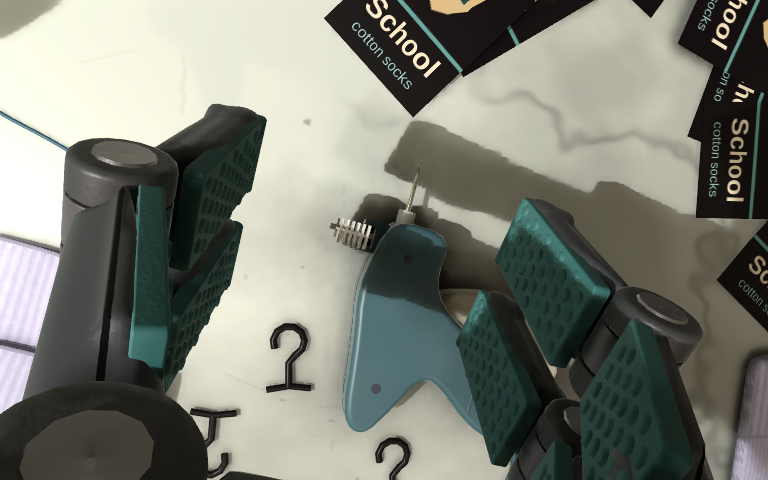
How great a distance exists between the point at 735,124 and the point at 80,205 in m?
0.257

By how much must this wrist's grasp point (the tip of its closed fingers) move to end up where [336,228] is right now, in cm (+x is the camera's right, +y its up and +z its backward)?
(-1.4, 1.1, -5.7)

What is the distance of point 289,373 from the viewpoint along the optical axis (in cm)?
20.6

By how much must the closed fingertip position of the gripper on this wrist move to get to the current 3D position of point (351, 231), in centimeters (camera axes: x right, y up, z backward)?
(-0.7, 0.9, -3.8)

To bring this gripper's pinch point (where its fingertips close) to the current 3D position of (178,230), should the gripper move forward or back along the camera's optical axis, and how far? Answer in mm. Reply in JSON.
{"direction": "back", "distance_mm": 40}

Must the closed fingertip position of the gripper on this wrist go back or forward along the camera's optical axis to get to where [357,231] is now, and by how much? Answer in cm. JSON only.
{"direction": "forward", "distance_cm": 3.8}

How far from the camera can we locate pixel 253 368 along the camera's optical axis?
206 mm

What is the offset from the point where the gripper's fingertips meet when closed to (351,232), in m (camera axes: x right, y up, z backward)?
(-0.007, 0.009, -0.038)

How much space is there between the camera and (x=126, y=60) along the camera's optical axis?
0.192 metres

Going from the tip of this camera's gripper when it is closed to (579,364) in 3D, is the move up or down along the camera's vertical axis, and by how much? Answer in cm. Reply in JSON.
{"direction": "down", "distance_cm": 1.8}

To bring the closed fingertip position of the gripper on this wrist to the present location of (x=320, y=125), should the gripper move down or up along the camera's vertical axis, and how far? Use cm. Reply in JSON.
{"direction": "up", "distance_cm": 5.2}

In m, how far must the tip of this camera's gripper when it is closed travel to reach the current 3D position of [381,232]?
0.065

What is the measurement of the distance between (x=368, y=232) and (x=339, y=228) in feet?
0.039

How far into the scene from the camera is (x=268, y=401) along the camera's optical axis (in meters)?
0.208

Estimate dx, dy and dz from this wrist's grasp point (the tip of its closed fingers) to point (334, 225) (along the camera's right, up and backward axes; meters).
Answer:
(-0.015, 0.012, -0.063)

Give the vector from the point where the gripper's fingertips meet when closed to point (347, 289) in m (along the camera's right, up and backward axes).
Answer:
(-0.012, -0.014, -0.081)

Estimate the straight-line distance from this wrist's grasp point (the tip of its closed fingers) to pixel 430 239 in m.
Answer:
0.065

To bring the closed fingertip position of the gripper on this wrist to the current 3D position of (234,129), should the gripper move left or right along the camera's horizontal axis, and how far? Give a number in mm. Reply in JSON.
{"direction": "left", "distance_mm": 28}

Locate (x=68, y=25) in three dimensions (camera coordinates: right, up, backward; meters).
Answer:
(-0.116, 0.079, -0.188)
